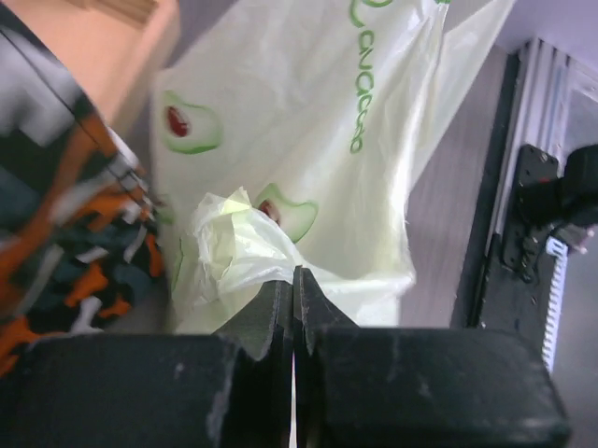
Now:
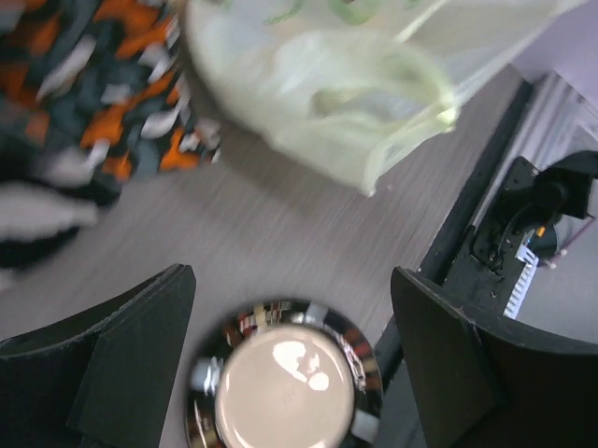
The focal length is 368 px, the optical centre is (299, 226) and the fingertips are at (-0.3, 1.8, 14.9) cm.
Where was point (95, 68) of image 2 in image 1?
[69, 252]
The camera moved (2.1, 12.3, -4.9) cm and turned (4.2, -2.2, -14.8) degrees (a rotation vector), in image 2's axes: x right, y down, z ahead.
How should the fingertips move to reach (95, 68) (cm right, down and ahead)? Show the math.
In image 1: (69, 252)
Lens distortion: small
Corrected for the turn = (69, 252) rotated by (-4.2, 2.2, 14.8) degrees = (85, 221)
Disparity in y = 221 − 68 = 153 px
Pixels from centre = 221 − 226 = -5 px
Depth = (focal length × move down − pixels from centre × move ahead) ÷ disparity = (368 × 12.3 − (-5) × (-4.9)) ÷ 153 = (4526.4 − 24.5) ÷ 153 = 4501.9 ÷ 153 = 29.4 cm
Right of the camera ≈ -16.5 cm
Down from the camera ≈ -12.8 cm
Offset = (right, down, depth) − fingertips = (-16.5, -12.8, 29.4) − (-0.3, 1.8, 14.9) = (-16.2, -14.6, 14.5) cm
Would the fingertips close on that exact spot? no
